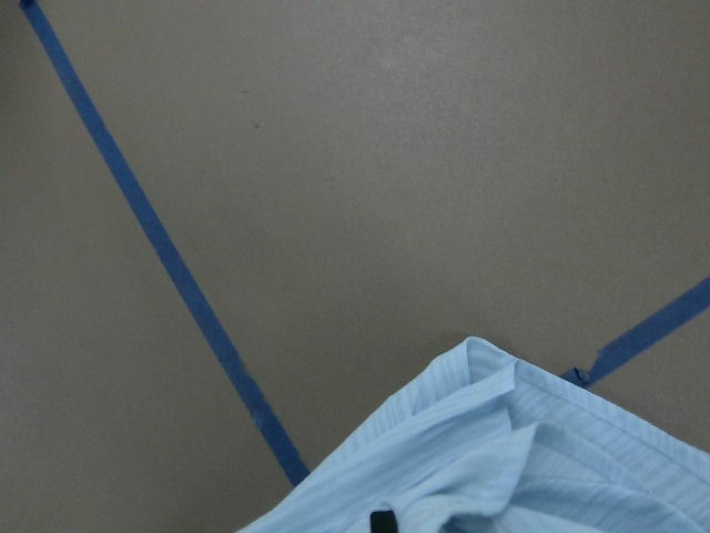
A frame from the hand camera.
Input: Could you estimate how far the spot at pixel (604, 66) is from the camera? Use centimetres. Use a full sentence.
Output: In this image, the depth of the spot at pixel (604, 66) is roughly 23.8 centimetres.
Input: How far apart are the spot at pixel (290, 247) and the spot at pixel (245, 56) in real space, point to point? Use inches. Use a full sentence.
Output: Measured in 3D, the distance from the spot at pixel (290, 247) to the spot at pixel (245, 56) is 4.3 inches.
